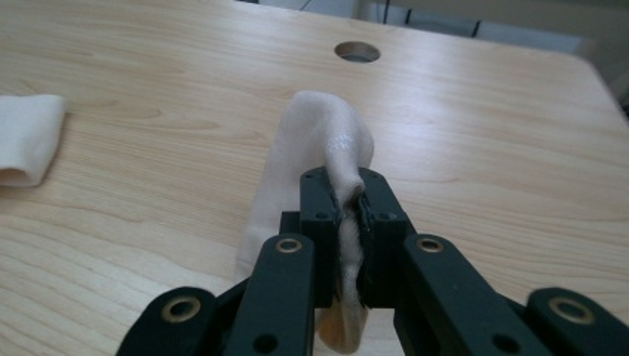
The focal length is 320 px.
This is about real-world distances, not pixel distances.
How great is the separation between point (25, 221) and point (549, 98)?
0.422m

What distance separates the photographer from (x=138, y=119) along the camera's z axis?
0.825 feet

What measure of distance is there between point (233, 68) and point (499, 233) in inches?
10.33

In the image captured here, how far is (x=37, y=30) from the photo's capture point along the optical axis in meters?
0.344

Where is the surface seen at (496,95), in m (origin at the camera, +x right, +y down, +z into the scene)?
(0.173, -0.078, 0.304)

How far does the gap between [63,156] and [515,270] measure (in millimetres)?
296

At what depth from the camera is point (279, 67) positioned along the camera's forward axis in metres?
0.317

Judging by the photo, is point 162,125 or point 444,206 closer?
point 444,206

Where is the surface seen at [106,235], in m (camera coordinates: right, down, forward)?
(-0.118, 0.033, 0.181)

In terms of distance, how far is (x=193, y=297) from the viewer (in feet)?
0.193

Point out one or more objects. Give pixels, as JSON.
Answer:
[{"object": "pale cloth", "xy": [327, 141]}]

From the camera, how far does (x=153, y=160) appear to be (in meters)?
0.222

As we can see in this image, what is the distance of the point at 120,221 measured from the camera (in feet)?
0.616

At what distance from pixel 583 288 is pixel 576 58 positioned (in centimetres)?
32.0

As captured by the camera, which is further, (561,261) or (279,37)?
(279,37)

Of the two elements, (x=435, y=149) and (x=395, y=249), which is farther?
(x=435, y=149)

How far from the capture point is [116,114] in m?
0.254

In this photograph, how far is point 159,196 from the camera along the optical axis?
0.202 m
